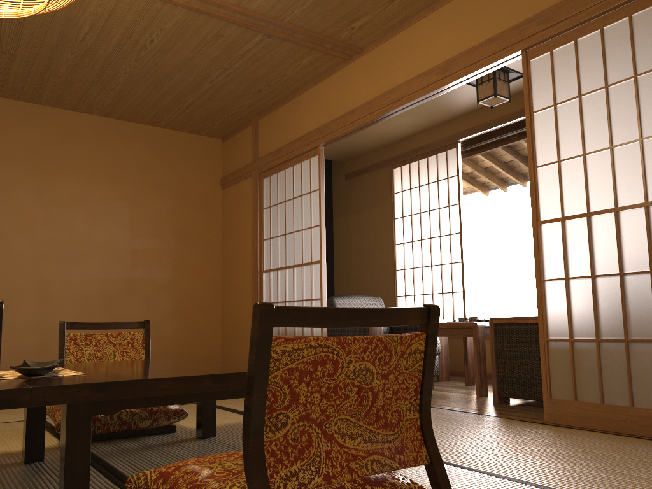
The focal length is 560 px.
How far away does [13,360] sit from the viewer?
4715 mm

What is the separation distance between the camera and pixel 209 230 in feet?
19.3

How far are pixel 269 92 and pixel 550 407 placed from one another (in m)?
3.41

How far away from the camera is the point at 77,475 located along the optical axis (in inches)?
62.4

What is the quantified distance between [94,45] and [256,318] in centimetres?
369

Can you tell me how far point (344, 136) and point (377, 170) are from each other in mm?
2248

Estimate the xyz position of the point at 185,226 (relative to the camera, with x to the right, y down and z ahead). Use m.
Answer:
(-1.42, -0.29, 5.73)

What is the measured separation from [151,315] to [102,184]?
131cm

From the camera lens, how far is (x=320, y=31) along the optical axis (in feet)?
12.7

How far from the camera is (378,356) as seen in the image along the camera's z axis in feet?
3.93

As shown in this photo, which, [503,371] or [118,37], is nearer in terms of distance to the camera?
[503,371]

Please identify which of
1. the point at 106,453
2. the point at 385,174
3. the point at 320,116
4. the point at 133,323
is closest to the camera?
the point at 106,453

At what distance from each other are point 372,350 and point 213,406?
1.61m

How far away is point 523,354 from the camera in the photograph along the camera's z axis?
10.8 feet

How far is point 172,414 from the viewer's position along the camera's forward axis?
105 inches

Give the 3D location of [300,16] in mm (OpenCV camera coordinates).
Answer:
(-168, -1561, 3688)

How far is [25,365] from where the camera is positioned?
6.28 feet

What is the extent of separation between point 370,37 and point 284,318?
3352 mm

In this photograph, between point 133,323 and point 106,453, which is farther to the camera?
point 133,323

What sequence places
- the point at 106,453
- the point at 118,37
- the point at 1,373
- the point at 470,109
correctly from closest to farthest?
the point at 1,373, the point at 106,453, the point at 118,37, the point at 470,109

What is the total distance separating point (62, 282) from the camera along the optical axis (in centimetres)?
500

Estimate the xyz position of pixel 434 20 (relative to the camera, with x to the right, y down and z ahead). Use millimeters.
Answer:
(685, -1487, 3562)
